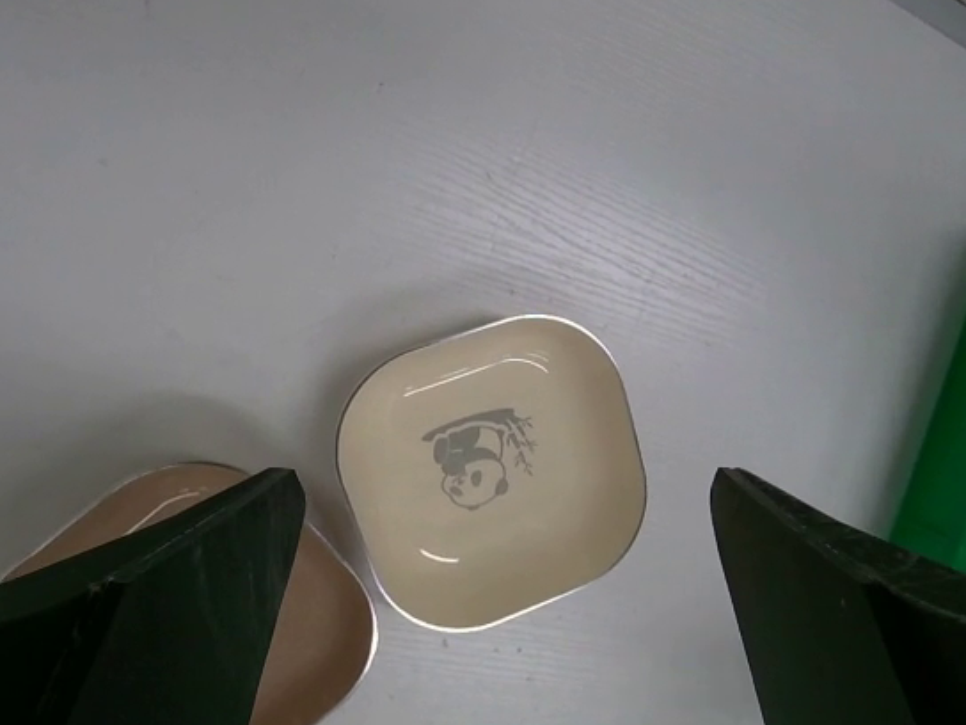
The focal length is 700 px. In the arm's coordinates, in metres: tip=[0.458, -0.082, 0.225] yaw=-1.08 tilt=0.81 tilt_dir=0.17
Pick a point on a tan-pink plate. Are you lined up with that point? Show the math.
Tan-pink plate: at (322, 649)
Where the gripper would land, going straight down: (389, 386)
Offset right in the image ≈ -0.038 m
Offset up in the image ≈ -0.130 m
Image right, in the arm's axes = (cos(yaw), sin(yaw)) = (cos(-1.08), sin(-1.08)) = (0.471, -0.882)
Image up, in the arm's axes = (-sin(yaw), cos(yaw)) = (0.882, 0.471)
Move = offset right × image right + offset up × image up = -0.038 × (0.471, -0.882) + (-0.130) × (0.882, 0.471) = (-0.133, -0.028) m
Target = tip + move = (0.458, -0.082) + (-0.133, -0.028) = (0.325, -0.110) m
Length of the move = √((-0.133)² + (-0.028)²) = 0.136 m
Lined up (within 0.02 m)? 0.136 ≥ 0.02, so no
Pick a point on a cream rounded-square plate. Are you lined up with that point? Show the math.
Cream rounded-square plate: at (492, 468)
Where the gripper would land, going straight down: (389, 386)
Offset right in the image ≈ 0.052 m
Offset up in the image ≈ -0.045 m
Image right, in the arm's axes = (cos(yaw), sin(yaw)) = (cos(-1.08), sin(-1.08)) = (0.471, -0.882)
Image up, in the arm's axes = (-sin(yaw), cos(yaw)) = (0.882, 0.471)
Move = offset right × image right + offset up × image up = 0.052 × (0.471, -0.882) + (-0.045) × (0.882, 0.471) = (-0.015, -0.067) m
Target = tip + move = (0.458, -0.082) + (-0.015, -0.067) = (0.443, -0.149) m
Length of the move = √((-0.015)² + (-0.067)²) = 0.069 m
Lined up (within 0.02 m)? 0.069 ≥ 0.02, so no
